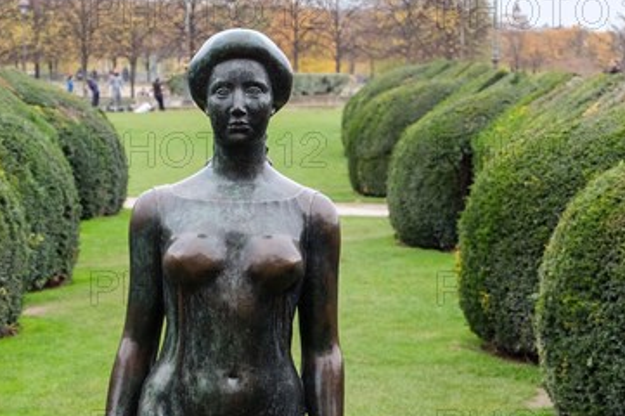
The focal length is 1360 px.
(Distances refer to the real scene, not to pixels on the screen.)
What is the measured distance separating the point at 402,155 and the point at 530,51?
45668mm

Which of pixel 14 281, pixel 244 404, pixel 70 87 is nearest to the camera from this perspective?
pixel 244 404

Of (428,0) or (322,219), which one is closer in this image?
(322,219)

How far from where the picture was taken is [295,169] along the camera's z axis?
3844 centimetres

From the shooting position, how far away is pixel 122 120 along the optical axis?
53.6 m

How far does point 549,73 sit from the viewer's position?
951 inches

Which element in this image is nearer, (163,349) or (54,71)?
(163,349)

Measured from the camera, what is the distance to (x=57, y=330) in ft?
53.0

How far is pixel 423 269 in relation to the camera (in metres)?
21.0

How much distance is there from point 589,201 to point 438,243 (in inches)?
481

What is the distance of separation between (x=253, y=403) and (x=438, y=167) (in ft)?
59.2

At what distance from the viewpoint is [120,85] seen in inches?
2624

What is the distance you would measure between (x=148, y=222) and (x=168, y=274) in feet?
0.71

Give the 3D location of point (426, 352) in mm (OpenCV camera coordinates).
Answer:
(1242, 1573, 14884)

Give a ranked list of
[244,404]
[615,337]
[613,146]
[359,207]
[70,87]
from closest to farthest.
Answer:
[244,404]
[615,337]
[613,146]
[359,207]
[70,87]

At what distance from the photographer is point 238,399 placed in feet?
14.6

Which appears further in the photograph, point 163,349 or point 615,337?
point 615,337

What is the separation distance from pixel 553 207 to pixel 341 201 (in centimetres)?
1857

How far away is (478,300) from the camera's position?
47.5 feet

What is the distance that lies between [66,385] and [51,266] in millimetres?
6482

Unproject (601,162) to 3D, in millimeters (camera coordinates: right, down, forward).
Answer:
(2774, -441, 13185)

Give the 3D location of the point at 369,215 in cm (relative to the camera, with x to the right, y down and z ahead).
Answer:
(120, 16, 2871)

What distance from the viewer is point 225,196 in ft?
15.0
